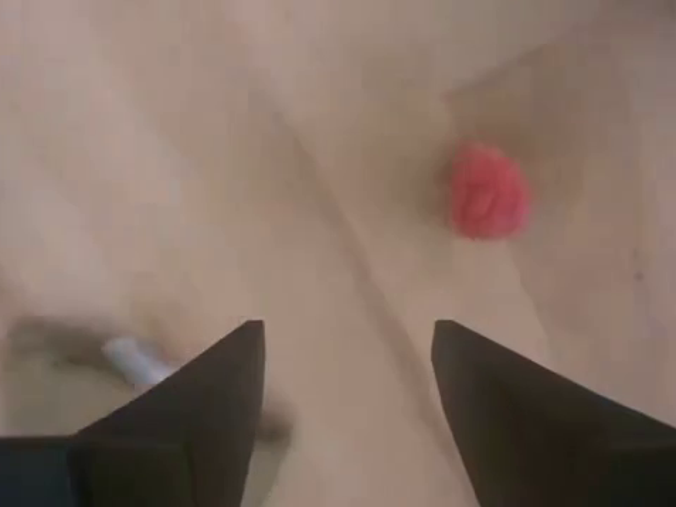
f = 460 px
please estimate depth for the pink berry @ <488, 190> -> 14.8 cm.
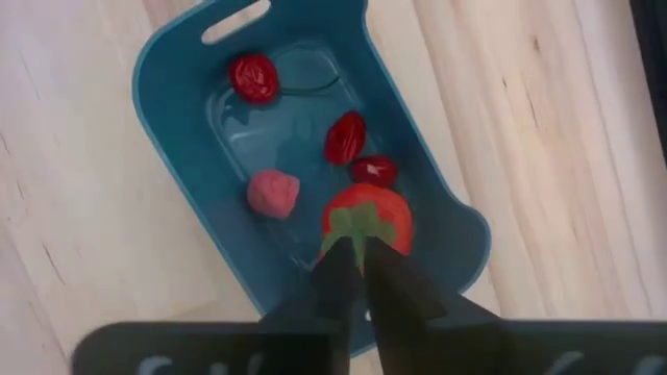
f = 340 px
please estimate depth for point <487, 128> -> 20.7 cm.
